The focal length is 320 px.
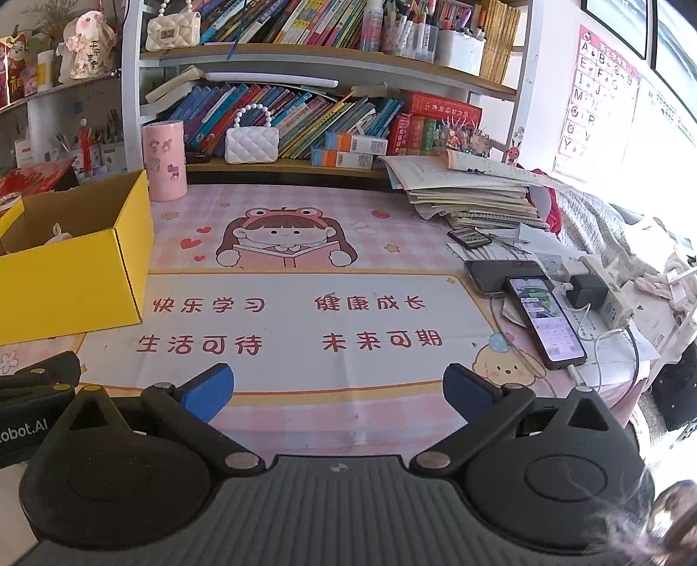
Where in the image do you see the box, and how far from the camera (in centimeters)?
(79, 266), 24.6 centimeters

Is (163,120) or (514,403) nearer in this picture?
(514,403)

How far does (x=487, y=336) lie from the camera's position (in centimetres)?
37.0

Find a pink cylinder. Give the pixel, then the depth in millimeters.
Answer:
(166, 161), 546 millimeters

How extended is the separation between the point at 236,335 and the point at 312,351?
0.274ft

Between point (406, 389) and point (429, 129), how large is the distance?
76.9cm

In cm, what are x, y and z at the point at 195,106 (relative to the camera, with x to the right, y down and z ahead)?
(-35.0, -45.0, 65.4)

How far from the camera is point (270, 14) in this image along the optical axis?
540mm

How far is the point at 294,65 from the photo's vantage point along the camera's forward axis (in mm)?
685

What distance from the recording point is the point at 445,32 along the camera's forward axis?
1.729ft

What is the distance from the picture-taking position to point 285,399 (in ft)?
0.903

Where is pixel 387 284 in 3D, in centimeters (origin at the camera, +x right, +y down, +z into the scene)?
(6.7, -0.7, 43.8)

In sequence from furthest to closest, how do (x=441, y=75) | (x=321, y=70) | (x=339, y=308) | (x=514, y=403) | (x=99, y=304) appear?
(x=321, y=70) > (x=441, y=75) > (x=339, y=308) > (x=99, y=304) > (x=514, y=403)

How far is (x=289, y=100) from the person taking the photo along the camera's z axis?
68.1 cm

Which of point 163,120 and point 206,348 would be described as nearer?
point 206,348

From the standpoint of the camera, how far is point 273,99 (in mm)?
675

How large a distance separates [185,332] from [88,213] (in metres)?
0.291

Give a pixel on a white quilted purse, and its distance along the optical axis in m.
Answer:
(251, 144), 0.676 m

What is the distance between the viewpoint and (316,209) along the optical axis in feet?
2.019

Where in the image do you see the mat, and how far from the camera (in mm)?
(305, 331), 347 mm

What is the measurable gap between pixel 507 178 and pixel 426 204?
18.3 cm
